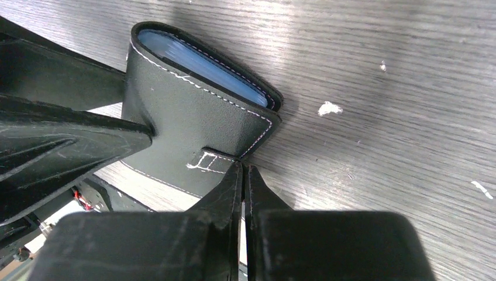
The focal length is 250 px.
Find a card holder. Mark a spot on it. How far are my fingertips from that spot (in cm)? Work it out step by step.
Where the fingertips would meet: pixel (244, 170), depth ≈ 14.9 cm
Card holder: pixel (207, 105), depth ≈ 11.9 cm
Ahead = object depth − fingertip depth = 11.9 − 14.9 = -3.0 cm
Right of the fingertips ≈ -1.7 cm
Down from the fingertips ≈ -3.4 cm
Total distance = √(ahead² + right² + down²) = √((-3.0)² + (-1.7)² + (-3.4)²) = 4.8 cm
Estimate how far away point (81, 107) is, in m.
0.15
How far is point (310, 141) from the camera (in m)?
0.12
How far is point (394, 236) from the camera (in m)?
0.03
